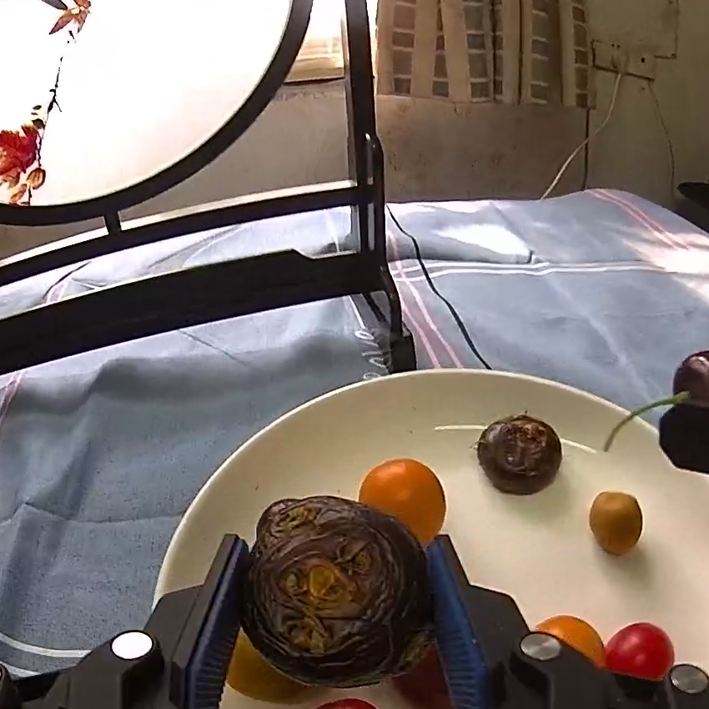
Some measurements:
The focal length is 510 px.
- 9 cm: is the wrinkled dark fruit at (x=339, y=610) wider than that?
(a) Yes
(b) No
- b
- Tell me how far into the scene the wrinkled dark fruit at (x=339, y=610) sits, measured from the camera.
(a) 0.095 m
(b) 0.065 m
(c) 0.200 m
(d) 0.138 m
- a
